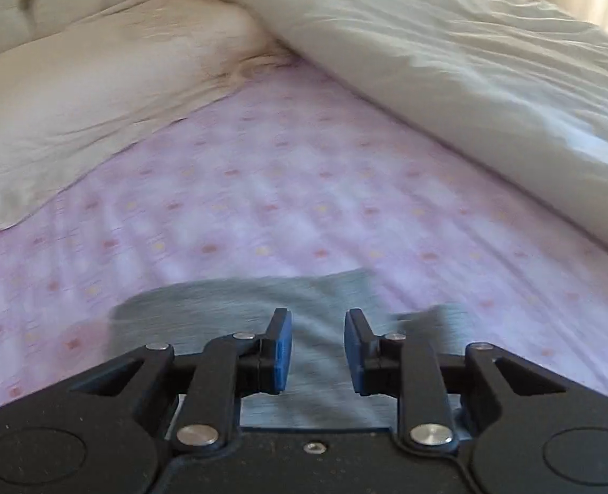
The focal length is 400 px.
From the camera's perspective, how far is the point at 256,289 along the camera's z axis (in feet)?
1.193

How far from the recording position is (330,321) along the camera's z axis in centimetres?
34.1

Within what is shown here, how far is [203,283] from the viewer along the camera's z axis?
1.185 feet

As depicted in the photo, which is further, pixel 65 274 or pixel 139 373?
pixel 65 274

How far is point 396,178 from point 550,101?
0.312 meters

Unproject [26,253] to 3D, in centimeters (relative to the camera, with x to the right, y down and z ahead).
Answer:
(-33.5, 1.3, 39.5)

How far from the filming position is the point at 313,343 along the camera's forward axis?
1.068 ft

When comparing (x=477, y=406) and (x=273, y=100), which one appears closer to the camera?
(x=477, y=406)

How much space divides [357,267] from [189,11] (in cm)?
57.4

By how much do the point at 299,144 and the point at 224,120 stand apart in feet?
0.414

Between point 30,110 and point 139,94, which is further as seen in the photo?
point 139,94

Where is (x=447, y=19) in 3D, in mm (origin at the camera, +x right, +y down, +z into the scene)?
(289, -457, 669)

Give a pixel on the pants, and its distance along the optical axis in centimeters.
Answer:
(227, 310), 34.0 centimeters

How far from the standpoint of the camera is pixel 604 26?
1263 mm

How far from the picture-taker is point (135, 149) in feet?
1.698

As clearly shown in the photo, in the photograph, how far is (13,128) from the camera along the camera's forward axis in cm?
40.8

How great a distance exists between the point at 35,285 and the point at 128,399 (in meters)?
0.399

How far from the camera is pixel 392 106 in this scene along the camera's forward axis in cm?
54.8
